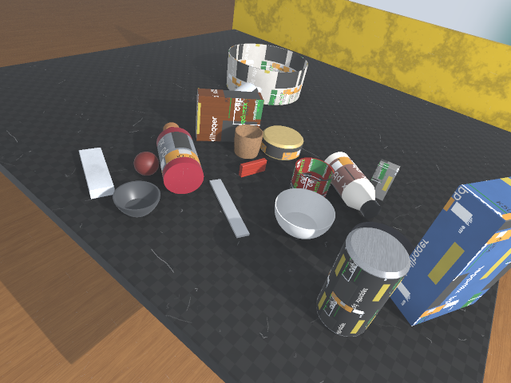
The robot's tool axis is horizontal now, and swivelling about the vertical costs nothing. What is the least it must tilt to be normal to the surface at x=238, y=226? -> Around 89 deg.
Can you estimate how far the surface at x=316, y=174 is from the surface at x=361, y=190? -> Around 8 centimeters.
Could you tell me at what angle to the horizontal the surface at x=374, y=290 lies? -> Around 90 deg.
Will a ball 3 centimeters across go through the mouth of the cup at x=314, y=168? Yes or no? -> Yes.
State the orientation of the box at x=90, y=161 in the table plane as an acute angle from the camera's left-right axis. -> Around 61 deg.
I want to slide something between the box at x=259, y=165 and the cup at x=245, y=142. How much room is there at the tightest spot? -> Around 3 centimeters.
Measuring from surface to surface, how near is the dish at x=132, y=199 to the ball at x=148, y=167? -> Around 3 centimeters.
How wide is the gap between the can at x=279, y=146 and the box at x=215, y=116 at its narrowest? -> Around 1 centimeter.
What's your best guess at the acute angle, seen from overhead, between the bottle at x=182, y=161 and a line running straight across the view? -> Around 72 deg.
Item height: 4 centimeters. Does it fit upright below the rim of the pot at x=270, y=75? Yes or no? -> Yes.
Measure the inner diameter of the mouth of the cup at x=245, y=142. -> Around 5 centimeters.
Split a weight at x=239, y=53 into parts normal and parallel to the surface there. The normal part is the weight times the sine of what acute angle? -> Around 2 deg.
